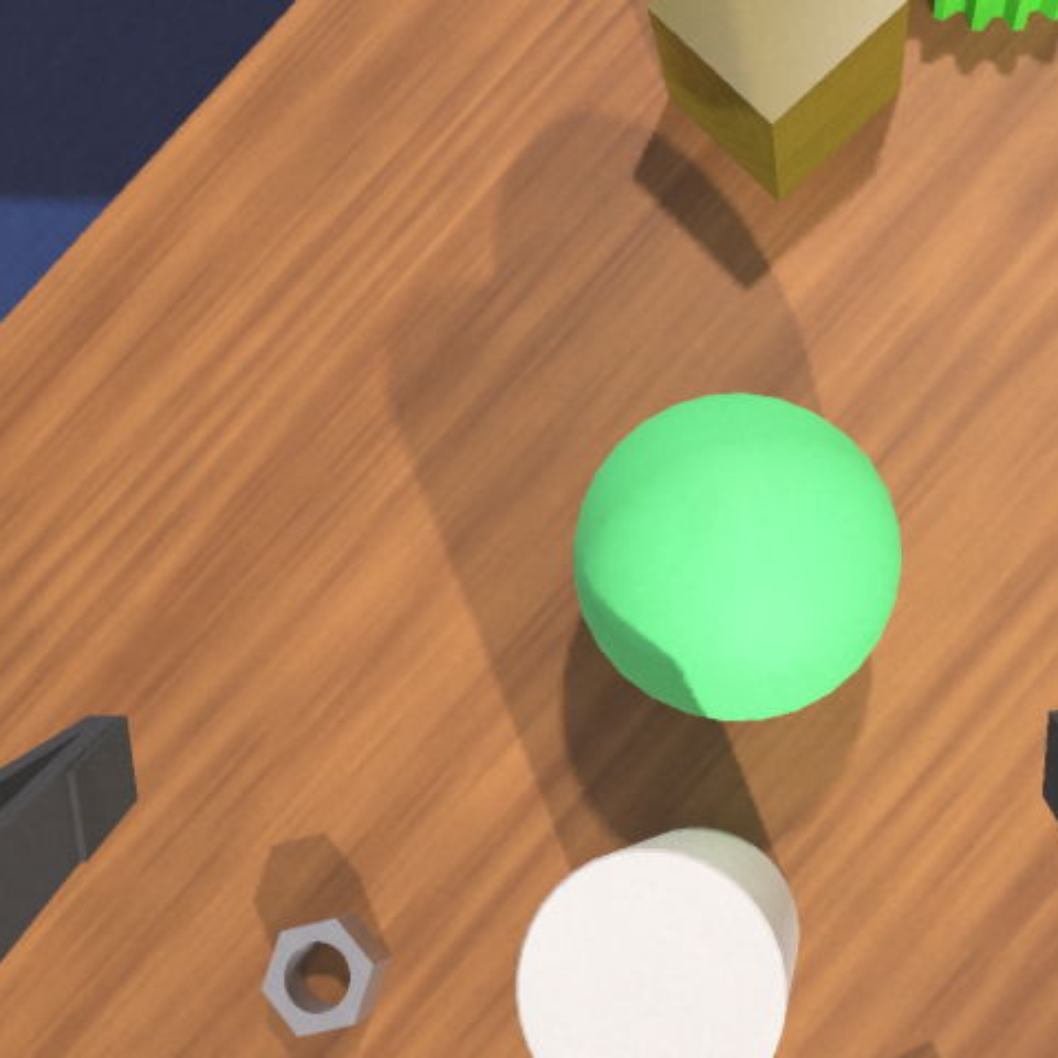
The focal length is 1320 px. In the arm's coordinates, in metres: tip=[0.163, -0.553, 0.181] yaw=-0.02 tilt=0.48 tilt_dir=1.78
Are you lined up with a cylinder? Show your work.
Cylinder: pixel (662, 953)
Spot straight below the gripper: (682, 761)
Offset right in the picture ≈ 0.005 m
Offset up in the picture ≈ -0.026 m
Picture right, in the arm's axes = (cos(yaw), sin(yaw)) = (cos(-0.02), sin(-0.02)) = (1.000, -0.020)
Picture up, in the arm's axes = (-sin(yaw), cos(yaw)) = (0.020, 1.000)
Move = offset right × picture right + offset up × picture up = 0.005 × (1.000, -0.020) + (-0.026) × (0.020, 1.000) = (0.004, -0.026) m
Target = tip + move = (0.163, -0.553) + (0.004, -0.026) = (0.167, -0.579) m
Distance to move = √(0.004² + (-0.026)²) = 0.026 m
Lined up (within 0.02 m)? 0.026 ≥ 0.02, so no
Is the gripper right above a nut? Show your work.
Nut: pixel (296, 988)
Spot straight below the gripper: (682, 761)
Offset right in the picture ≈ -0.073 m
Offset up in the picture ≈ -0.041 m
Picture right, in the arm's axes = (cos(yaw), sin(yaw)) = (cos(-0.02), sin(-0.02)) = (1.000, -0.020)
Picture up, in the arm's axes = (-sin(yaw), cos(yaw)) = (0.020, 1.000)
Move = offset right × picture right + offset up × picture up = -0.073 × (1.000, -0.020) + (-0.041) × (0.020, 1.000) = (-0.074, -0.040) m
Target = tip + move = (0.163, -0.553) + (-0.074, -0.040) = (0.089, -0.593) m
Distance to move = √((-0.074)² + (-0.040)²) = 0.084 m
Lined up (within 0.02 m)? 0.084 ≥ 0.02, so no
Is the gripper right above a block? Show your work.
Block: pixel (781, 76)
Spot straight below the gripper: (682, 761)
Offset right in the picture ≈ 0.024 m
Offset up in the picture ≈ 0.122 m
Picture right, in the arm's axes = (cos(yaw), sin(yaw)) = (cos(-0.02), sin(-0.02)) = (1.000, -0.020)
Picture up, in the arm's axes = (-sin(yaw), cos(yaw)) = (0.020, 1.000)
Move = offset right × picture right + offset up × picture up = 0.024 × (1.000, -0.020) + 0.122 × (0.020, 1.000) = (0.026, 0.122) m
Target = tip + move = (0.163, -0.553) + (0.026, 0.122) = (0.189, -0.431) m
Distance to move = √(0.026² + 0.122²) = 0.125 m
Lined up (within 0.02 m)? 0.125 ≥ 0.02, so no
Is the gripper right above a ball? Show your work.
Ball: pixel (737, 556)
Spot straight below the gripper: (682, 761)
Offset right in the picture ≈ 0.015 m
Offset up in the picture ≈ 0.030 m
Picture right, in the arm's axes = (cos(yaw), sin(yaw)) = (cos(-0.02), sin(-0.02)) = (1.000, -0.020)
Picture up, in the arm's axes = (-sin(yaw), cos(yaw)) = (0.020, 1.000)
Move = offset right × picture right + offset up × picture up = 0.015 × (1.000, -0.020) + 0.030 × (0.020, 1.000) = (0.016, 0.030) m
Target = tip + move = (0.163, -0.553) + (0.016, 0.030) = (0.179, -0.523) m
Distance to move = √(0.016² + 0.030²) = 0.034 m
Lined up (within 0.02 m)? 0.034 ≥ 0.02, so no
